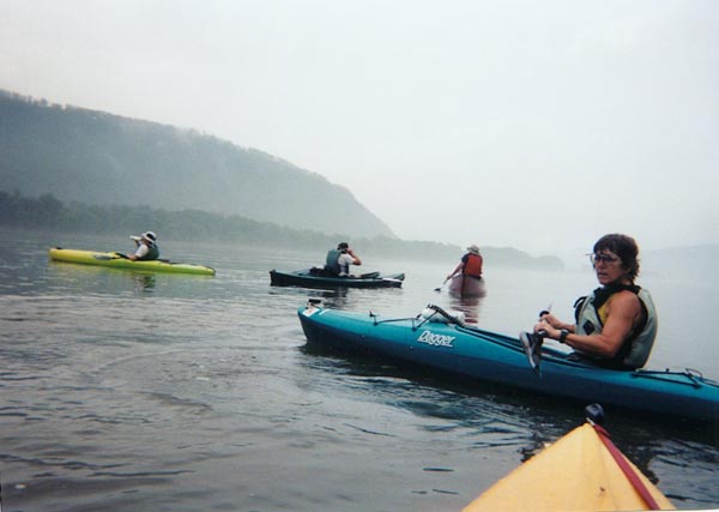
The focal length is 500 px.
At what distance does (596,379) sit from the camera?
14.0ft

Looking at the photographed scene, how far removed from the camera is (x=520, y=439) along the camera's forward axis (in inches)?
146

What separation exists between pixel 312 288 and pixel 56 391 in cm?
1000

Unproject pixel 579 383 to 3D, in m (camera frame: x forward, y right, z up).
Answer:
(4.33, 1.91, -1.10)

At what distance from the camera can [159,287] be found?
10.9 meters

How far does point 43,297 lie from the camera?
7867mm

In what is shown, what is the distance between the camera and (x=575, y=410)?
442 cm

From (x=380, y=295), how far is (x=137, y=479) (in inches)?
449

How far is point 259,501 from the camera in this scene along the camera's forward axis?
2.44 metres

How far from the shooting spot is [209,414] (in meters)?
3.54

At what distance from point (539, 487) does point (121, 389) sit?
10.2 feet

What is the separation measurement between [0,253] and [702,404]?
16721 mm

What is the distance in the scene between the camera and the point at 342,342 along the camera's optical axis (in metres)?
5.77

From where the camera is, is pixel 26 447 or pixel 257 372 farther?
pixel 257 372

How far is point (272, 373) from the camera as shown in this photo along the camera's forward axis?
15.8ft

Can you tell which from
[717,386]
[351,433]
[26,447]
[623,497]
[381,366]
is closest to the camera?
[623,497]

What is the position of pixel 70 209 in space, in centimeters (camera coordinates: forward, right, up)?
(1005, -582, 94)

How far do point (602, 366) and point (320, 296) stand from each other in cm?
821

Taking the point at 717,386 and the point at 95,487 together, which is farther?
the point at 717,386

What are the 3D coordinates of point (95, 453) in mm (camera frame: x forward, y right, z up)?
(2752, -1456, -1089)

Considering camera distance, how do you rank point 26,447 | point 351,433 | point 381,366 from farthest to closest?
point 381,366
point 351,433
point 26,447

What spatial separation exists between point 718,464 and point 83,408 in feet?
14.8

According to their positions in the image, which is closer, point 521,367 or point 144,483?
point 144,483
